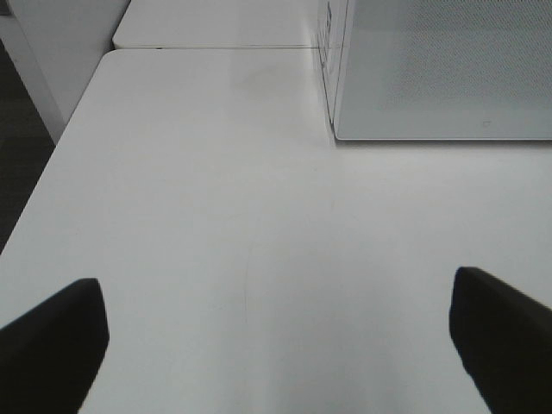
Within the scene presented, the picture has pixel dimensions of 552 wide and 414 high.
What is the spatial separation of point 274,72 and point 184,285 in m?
0.377

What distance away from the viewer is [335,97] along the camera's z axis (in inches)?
20.11

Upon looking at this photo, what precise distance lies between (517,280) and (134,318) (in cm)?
36.2

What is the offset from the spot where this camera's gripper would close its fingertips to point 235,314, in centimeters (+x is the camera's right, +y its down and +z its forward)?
(-3.6, 8.4, 27.0)

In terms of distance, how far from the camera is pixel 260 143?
1.799 feet

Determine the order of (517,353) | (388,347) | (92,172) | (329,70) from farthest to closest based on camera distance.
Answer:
(329,70) > (92,172) > (388,347) > (517,353)

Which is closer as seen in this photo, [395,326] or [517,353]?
[517,353]

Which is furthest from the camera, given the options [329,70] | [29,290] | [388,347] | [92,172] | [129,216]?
[329,70]

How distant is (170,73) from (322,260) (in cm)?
39.6

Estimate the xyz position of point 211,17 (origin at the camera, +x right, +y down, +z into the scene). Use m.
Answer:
(-0.113, -0.308, 0.774)

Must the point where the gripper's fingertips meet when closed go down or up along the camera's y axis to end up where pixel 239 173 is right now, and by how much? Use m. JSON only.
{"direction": "up", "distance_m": 0.049}

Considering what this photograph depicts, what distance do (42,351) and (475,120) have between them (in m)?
0.525

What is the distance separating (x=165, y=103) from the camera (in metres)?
0.607

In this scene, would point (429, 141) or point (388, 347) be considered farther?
point (429, 141)

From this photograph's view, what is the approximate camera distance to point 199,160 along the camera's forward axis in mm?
527

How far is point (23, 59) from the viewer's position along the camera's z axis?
508 millimetres

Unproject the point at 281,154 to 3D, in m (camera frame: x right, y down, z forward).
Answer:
(0.009, -0.042, 0.534)

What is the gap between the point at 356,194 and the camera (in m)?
0.488

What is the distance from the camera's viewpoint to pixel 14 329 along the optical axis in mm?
90

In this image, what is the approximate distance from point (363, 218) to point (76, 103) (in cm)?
43.1

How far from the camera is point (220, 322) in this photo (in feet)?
1.265

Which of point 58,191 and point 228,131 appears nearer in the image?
point 58,191

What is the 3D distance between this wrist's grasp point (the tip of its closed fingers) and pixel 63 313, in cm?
5.3

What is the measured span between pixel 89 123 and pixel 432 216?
0.452 m

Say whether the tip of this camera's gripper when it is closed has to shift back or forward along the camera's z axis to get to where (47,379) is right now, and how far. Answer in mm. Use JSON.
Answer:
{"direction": "back", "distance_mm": 28}

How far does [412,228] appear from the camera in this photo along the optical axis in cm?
45.5

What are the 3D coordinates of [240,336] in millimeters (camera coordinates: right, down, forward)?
(-30, 131, 376)
